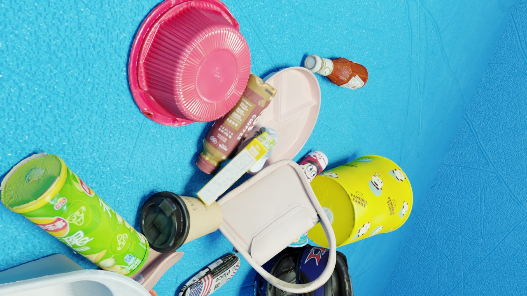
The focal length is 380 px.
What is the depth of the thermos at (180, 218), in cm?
61.5
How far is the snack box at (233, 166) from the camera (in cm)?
63.6
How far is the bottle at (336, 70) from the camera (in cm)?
80.1
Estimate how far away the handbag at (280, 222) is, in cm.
70.5
